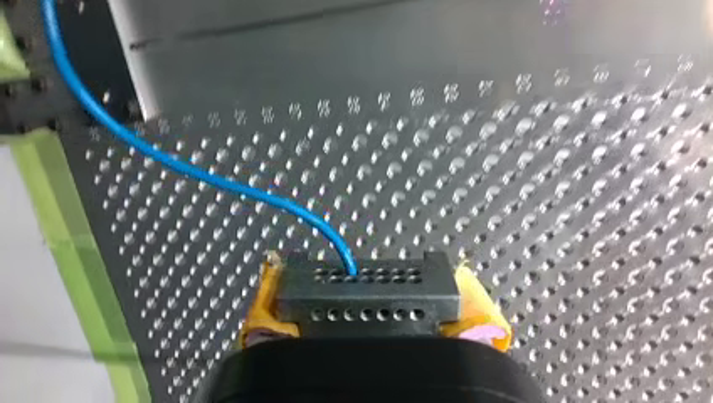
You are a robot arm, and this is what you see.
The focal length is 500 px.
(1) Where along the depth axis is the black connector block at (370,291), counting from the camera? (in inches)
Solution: It's roughly 4.4in from the lens.
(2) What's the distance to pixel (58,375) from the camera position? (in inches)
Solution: Maybe 19.4in.
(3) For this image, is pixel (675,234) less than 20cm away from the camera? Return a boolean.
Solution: False
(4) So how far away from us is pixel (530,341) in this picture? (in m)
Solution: Its depth is about 0.346m.
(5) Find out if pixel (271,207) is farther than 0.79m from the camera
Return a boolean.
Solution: False
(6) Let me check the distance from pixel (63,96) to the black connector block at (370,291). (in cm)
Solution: It comes to 35.0cm.
